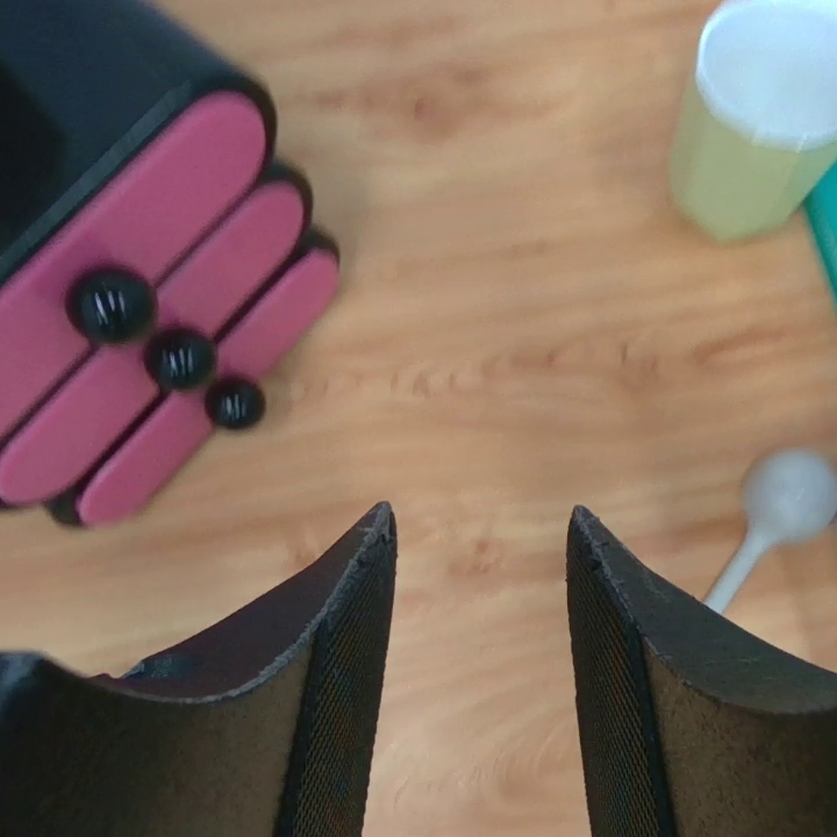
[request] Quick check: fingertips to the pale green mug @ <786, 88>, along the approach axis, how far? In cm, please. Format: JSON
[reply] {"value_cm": 30.0}
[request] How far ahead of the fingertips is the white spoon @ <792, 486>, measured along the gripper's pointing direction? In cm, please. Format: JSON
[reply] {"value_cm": 13.6}
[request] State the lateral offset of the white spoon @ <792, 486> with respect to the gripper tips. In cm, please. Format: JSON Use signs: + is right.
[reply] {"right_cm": 15.1}
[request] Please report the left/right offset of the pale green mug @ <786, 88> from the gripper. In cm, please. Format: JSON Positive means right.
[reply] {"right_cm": 15.3}
